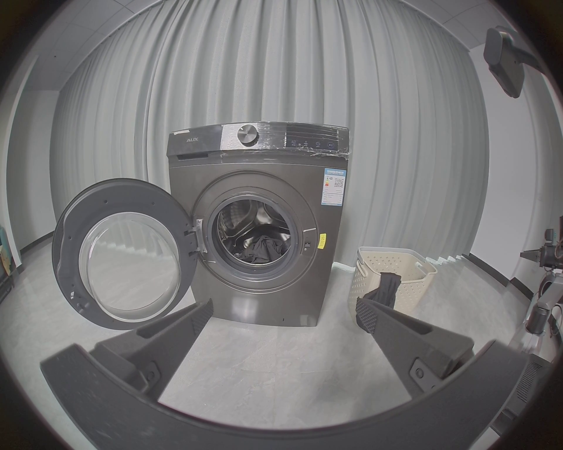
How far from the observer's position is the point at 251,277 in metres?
0.562

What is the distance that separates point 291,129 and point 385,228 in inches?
42.39

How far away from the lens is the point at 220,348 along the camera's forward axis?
0.517 meters

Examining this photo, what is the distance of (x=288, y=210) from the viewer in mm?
475

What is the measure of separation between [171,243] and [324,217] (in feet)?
1.586

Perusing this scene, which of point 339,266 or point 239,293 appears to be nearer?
point 239,293

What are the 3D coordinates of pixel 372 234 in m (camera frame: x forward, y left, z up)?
(1.067, -0.711, -0.081)

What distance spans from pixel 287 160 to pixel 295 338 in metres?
0.736

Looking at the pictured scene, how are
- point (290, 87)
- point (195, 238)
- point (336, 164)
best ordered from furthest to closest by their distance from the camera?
point (290, 87) > point (195, 238) > point (336, 164)

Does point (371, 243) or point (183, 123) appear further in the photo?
point (371, 243)

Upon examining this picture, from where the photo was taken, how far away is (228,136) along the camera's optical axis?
0.395 metres

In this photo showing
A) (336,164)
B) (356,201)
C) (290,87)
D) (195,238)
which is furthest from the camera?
(356,201)

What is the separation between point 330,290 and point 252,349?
59.9 centimetres

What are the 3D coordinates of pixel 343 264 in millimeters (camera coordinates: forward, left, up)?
(1174, -510, -328)

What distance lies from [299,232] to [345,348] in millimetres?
582

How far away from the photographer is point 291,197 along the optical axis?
45.8 centimetres

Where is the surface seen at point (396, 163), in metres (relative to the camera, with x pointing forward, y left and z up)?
(0.864, -0.813, 0.430)

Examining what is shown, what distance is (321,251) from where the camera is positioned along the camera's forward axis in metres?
0.503

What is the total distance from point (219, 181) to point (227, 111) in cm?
70.7

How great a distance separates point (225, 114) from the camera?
0.809 metres

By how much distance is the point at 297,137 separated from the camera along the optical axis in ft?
1.275

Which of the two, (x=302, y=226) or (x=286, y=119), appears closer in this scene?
(x=302, y=226)

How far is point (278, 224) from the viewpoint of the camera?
0.767 meters
